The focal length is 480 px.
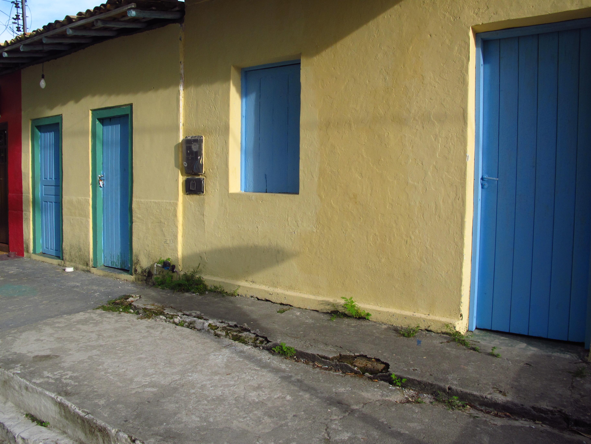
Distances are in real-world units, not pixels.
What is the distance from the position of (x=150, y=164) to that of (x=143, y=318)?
2222 millimetres

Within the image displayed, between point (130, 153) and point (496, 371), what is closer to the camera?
point (496, 371)

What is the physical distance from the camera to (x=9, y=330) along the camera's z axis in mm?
4402

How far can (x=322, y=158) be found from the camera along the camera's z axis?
184 inches

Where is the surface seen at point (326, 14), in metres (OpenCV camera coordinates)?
(0.30, -2.01, 4.62)

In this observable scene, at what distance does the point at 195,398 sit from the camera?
3.11 meters

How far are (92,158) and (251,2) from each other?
3.40 meters

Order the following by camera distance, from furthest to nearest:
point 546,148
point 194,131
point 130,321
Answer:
1. point 194,131
2. point 130,321
3. point 546,148

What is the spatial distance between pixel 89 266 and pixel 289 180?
371cm

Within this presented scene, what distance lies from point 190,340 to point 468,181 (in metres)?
2.73

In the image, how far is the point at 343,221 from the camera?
15.0 ft

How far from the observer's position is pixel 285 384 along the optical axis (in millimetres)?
3299

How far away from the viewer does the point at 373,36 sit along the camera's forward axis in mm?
4340

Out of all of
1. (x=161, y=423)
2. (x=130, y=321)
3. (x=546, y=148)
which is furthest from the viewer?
(x=130, y=321)

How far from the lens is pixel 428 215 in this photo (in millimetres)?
4098

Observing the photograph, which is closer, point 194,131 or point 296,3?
point 296,3

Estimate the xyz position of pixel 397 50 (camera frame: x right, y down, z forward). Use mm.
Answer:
(905, -1514, 4207)

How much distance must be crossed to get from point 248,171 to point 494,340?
3.12m

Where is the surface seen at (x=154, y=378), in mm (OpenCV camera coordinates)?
(-1007, 1114, 3396)

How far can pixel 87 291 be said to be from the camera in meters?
5.90

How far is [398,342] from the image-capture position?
153 inches

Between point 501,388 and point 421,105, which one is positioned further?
point 421,105

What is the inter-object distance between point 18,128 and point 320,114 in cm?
624
